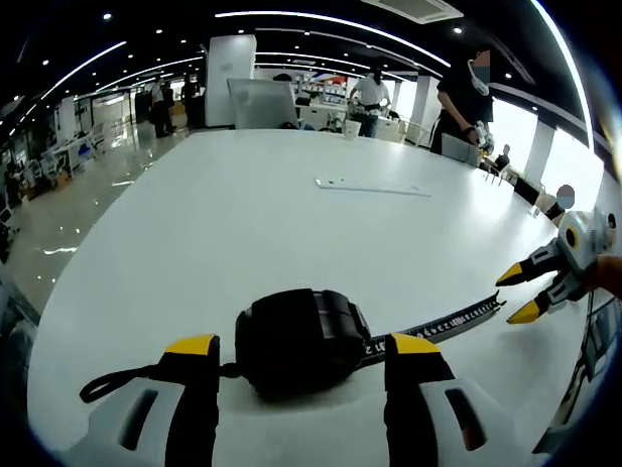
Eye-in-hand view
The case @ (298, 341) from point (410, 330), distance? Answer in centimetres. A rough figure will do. 15 cm
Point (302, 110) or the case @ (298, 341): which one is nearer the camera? The case @ (298, 341)
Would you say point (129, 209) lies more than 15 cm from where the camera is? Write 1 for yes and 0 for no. 1
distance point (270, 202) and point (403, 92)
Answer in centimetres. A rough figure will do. 666 cm
